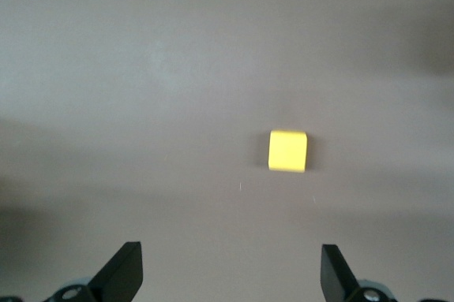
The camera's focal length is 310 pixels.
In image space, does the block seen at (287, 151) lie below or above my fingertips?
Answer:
above
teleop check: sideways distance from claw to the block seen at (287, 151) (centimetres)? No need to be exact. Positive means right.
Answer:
6
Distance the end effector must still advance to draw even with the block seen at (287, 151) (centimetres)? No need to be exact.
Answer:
25
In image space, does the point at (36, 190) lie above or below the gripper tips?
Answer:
above
